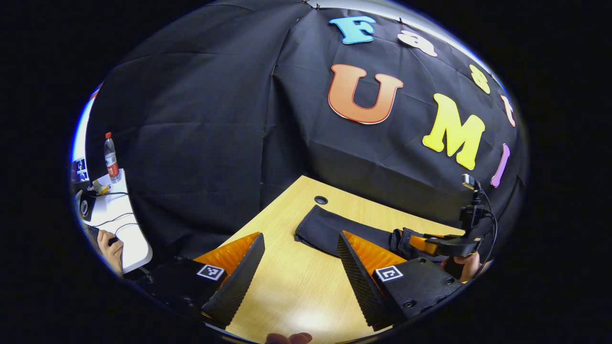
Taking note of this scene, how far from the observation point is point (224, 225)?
799mm

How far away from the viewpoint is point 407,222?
53.4cm

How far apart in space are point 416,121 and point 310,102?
0.477 m

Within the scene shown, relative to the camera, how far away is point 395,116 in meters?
0.507

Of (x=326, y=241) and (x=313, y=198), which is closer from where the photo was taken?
(x=326, y=241)

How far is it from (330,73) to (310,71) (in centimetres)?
9.3

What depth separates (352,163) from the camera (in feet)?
2.102

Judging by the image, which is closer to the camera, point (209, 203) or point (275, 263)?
point (275, 263)

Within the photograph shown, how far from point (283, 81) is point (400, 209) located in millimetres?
894

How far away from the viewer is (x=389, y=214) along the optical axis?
1.891ft

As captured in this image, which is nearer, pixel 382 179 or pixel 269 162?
pixel 382 179

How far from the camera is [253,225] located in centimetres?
38.3

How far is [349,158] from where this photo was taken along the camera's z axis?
63.8cm

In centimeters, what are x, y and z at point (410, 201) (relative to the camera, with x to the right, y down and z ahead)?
(50.2, 14.3, 59.6)

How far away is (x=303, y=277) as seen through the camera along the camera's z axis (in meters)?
0.268

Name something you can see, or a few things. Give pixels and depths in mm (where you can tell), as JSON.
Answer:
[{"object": "bottle", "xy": [112, 160]}, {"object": "jeans", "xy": [325, 229], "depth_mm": 419}, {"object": "white desk", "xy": [119, 220]}]

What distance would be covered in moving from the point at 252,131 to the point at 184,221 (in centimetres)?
70.0

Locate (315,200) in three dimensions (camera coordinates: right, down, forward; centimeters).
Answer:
(4.0, 10.7, 56.9)
